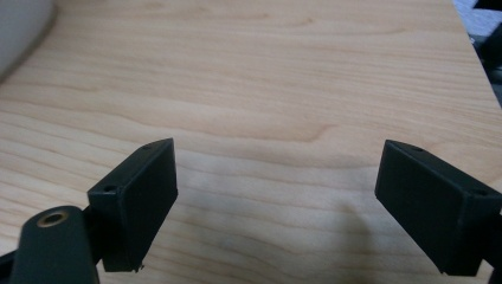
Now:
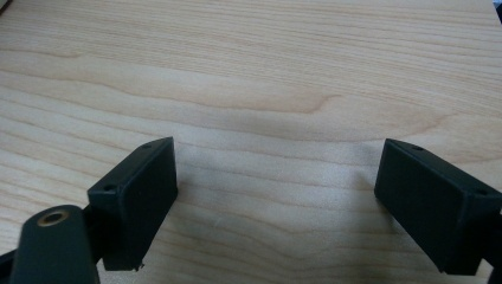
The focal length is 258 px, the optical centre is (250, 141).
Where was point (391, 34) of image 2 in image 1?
[381, 70]
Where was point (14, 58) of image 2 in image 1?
[41, 92]
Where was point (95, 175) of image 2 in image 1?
hidden
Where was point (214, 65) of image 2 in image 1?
[222, 98]
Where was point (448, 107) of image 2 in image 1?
[436, 135]
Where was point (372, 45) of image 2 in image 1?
[364, 80]
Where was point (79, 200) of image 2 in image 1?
hidden
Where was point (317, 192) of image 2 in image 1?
[318, 215]
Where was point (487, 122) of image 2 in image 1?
[472, 149]
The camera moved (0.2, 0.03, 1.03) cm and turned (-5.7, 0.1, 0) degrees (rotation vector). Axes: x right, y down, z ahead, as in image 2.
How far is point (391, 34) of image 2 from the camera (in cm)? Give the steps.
In image 1: (381, 70)
Lens distortion: small
Corrected for the turn = (381, 70) rotated by (5.7, -0.1, 0) degrees = (385, 42)
Parallax in y = 42 - 34 = 8 px, too small to triangulate
Depth: about 14.3 cm
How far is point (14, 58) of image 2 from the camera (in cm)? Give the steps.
In image 1: (41, 92)
Lens distortion: small
Corrected for the turn = (41, 92) rotated by (5.7, -0.1, 0) degrees = (35, 65)
Parallax in x = 35 - 14 = 21 px
Pixels from centre = 35 - 250 = -215 px
Depth = (focal length * move right - pixels from centre * move ahead) / parallax = (258 * 0.2 - (-215) * 1.03) / 21 = (51.6 - (-221.45)) / 21 = 273.05 / 21 = 13.0 cm
